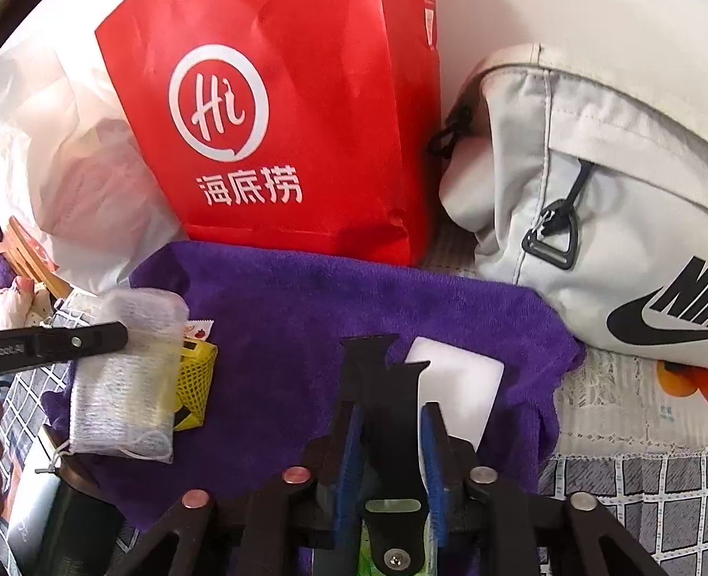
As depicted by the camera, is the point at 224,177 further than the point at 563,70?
Yes

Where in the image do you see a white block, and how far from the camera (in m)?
(458, 385), 0.146 m

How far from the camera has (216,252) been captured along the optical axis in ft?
0.887

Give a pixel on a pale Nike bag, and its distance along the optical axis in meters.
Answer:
[651,230], 0.119 meters

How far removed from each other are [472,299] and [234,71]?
0.647 ft

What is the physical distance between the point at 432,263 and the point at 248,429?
184mm

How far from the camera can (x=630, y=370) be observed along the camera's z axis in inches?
6.46

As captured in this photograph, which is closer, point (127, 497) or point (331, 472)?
point (331, 472)

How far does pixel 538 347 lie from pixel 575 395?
5.5 cm

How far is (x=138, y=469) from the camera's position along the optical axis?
0.551 feet

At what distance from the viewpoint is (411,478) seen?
10.3 centimetres

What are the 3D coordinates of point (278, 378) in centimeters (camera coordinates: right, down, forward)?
(-5.0, 5.8, 20.7)

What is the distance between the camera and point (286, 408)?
19.1 centimetres

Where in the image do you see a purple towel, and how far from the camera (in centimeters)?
[285,327], 23.5 centimeters

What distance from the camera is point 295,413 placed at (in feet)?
0.615

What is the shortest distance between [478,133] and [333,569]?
252mm

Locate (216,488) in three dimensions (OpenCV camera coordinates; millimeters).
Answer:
(-86, 115, 159)

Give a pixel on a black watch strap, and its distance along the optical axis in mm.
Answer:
(382,392), 121 mm

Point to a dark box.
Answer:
(70, 532)

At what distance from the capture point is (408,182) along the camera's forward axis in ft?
0.628

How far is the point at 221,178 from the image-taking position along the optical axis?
0.724 ft

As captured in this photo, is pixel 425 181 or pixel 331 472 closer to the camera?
pixel 331 472

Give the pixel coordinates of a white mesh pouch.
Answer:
(124, 376)
